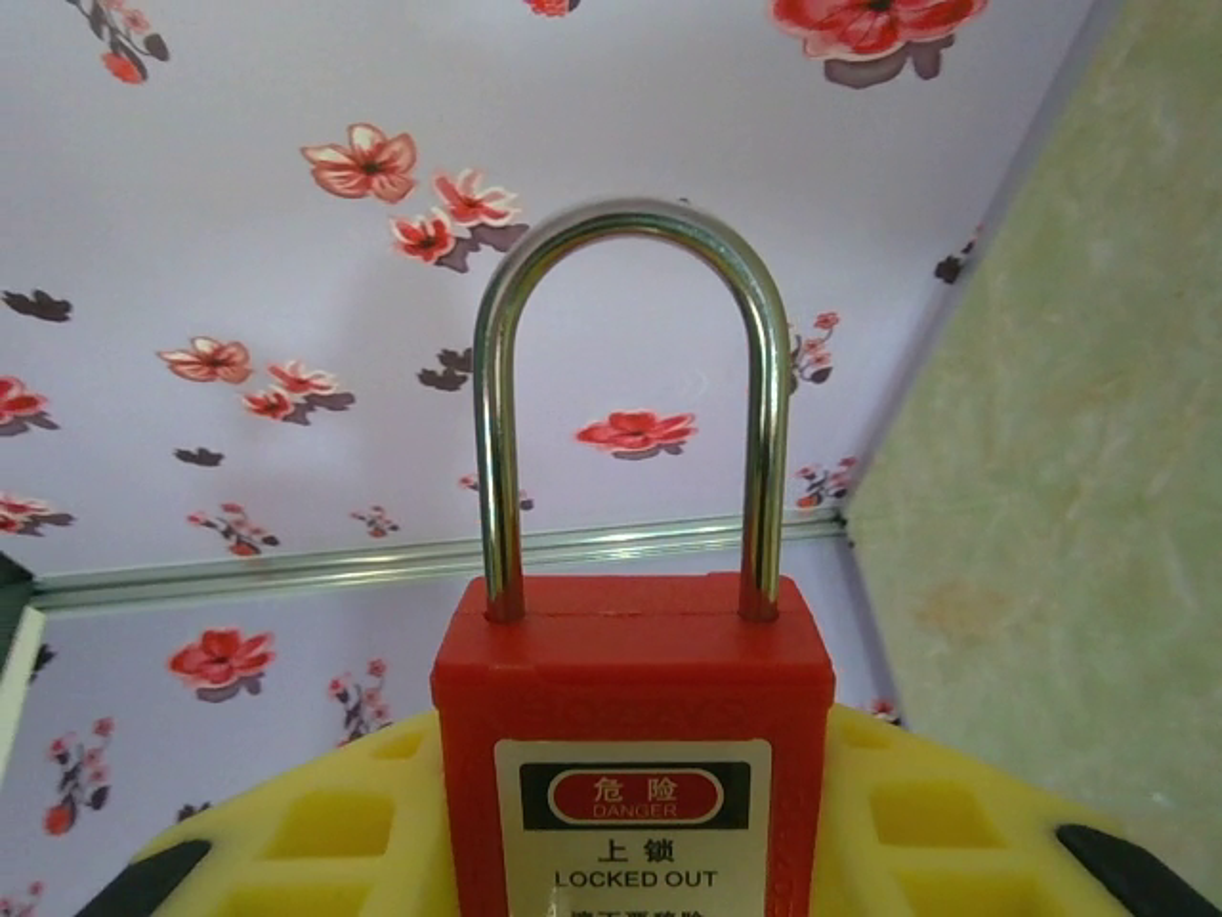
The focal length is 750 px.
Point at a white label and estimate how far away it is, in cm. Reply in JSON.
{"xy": [617, 830], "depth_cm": 6.4}
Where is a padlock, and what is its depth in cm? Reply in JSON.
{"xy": [634, 721], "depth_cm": 7.1}
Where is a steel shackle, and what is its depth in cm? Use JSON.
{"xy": [663, 220], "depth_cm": 7.7}
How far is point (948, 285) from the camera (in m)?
0.601
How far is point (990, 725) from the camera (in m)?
0.566
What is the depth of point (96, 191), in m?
0.462
